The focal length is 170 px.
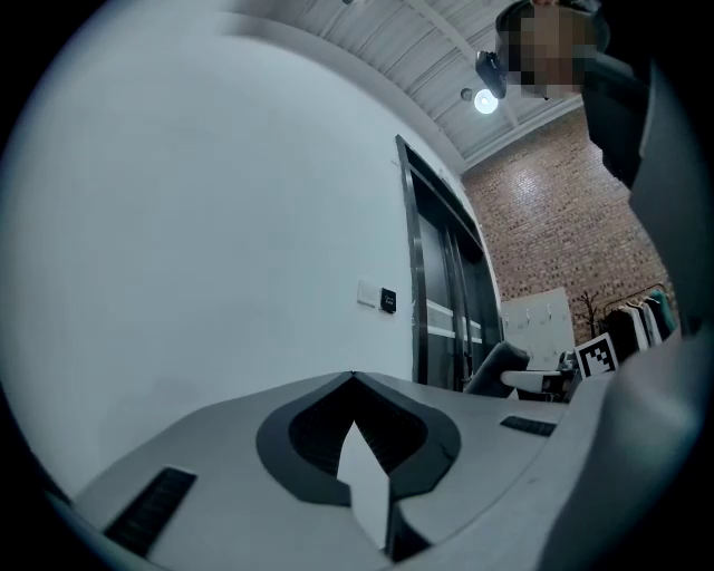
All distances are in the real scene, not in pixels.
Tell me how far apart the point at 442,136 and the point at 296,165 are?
3.731 meters

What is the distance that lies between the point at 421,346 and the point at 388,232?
0.555 metres

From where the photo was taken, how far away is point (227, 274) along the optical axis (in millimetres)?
365

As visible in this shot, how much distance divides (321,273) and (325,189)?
1.248ft

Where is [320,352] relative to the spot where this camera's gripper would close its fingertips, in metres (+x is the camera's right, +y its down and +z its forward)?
(-0.110, 0.157, 0.339)

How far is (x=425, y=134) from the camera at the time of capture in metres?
2.520

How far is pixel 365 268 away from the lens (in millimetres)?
650

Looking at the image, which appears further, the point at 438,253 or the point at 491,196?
the point at 491,196

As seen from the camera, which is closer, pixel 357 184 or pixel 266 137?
pixel 266 137

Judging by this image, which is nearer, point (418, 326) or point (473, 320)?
point (418, 326)

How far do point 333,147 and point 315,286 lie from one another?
792 millimetres

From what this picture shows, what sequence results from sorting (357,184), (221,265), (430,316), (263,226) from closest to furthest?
(221,265)
(263,226)
(357,184)
(430,316)

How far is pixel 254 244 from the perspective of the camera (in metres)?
0.428

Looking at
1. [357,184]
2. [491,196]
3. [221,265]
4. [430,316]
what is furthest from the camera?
[491,196]

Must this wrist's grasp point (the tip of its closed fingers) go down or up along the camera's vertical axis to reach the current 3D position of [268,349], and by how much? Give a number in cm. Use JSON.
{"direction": "down", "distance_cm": 12.4}

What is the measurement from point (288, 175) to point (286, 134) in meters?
0.298

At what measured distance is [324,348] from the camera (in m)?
0.460

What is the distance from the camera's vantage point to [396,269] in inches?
30.00

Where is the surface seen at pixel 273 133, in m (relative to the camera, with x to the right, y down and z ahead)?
(-0.370, -0.653, 0.567)

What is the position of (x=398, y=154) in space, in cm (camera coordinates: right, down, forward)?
(39.1, -115.4, 132.8)

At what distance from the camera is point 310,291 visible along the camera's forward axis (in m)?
0.491

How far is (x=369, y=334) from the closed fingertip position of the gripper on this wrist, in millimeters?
482

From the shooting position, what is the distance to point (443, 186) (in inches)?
67.69

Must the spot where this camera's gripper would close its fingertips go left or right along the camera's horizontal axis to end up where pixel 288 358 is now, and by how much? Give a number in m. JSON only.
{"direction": "left", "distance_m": 0.185}

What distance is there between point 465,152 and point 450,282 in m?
3.695

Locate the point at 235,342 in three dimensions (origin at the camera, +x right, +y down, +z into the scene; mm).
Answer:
(-286, 153, 336)

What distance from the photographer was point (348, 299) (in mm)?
561
